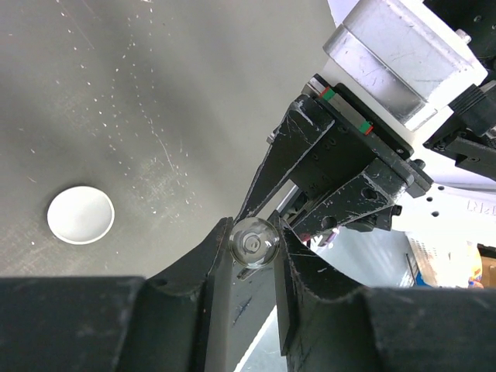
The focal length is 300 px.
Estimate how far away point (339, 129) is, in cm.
14.5
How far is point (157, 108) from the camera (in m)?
0.325
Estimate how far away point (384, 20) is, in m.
0.085
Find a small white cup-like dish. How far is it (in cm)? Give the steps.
Pixel: (81, 213)
Endpoints: (80, 186), (80, 244)
Apparent size = 244 - 186 = 58 px
Actual size ≈ 5.3 cm
Depth = focal length × actual size / apparent size = 300 × 5.3 / 58 = 27.4 cm
